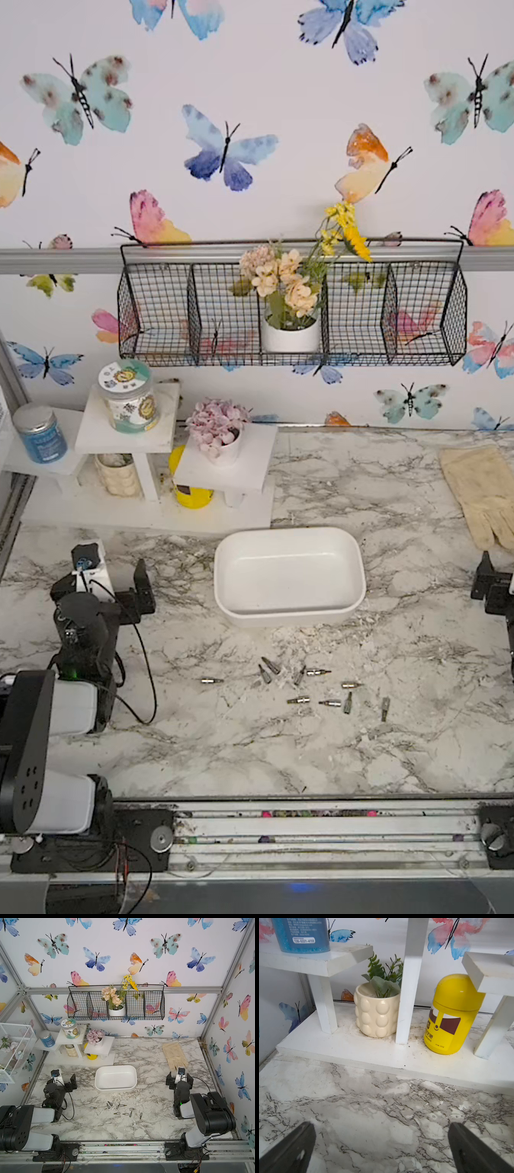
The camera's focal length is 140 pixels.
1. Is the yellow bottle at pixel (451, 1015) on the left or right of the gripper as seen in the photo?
right
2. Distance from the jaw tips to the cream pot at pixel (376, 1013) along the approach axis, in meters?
0.198 metres
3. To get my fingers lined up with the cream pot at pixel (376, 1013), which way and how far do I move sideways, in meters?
left 0.007 metres
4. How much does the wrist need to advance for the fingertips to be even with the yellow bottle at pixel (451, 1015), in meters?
0.153 metres
